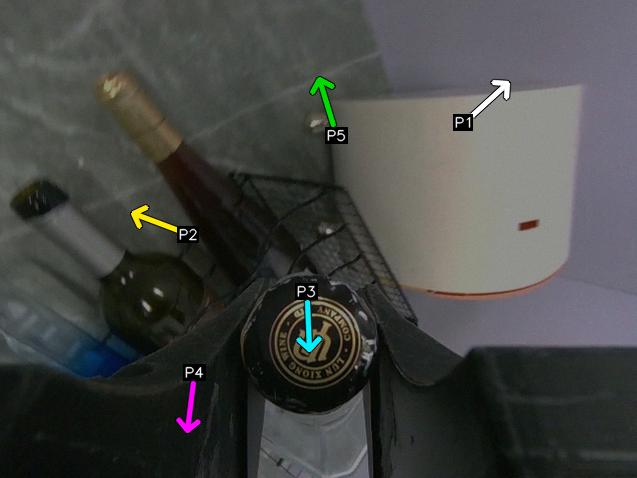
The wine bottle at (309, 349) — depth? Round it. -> 10 centimetres
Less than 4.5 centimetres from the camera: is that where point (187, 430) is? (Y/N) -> N
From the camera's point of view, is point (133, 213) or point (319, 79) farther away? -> point (319, 79)
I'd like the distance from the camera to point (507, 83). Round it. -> 47 centimetres
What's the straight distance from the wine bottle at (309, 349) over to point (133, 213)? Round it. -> 31 centimetres
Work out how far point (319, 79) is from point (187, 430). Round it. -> 46 centimetres
